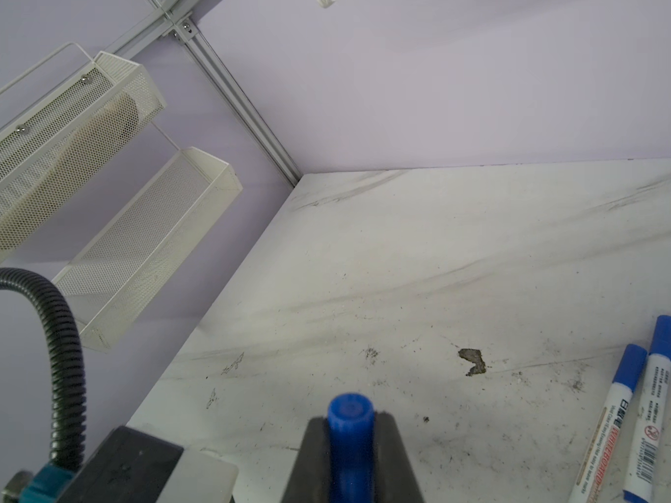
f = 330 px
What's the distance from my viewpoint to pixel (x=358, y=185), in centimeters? About 64.6 centimeters.
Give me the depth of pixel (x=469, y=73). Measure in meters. About 0.400 meters.
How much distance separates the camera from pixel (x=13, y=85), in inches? Its depth is about 19.1 inches.
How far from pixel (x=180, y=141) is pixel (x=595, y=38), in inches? I get 25.8 inches.
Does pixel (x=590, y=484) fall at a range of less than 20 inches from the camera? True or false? True
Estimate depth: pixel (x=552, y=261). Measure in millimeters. About 348 millimeters.
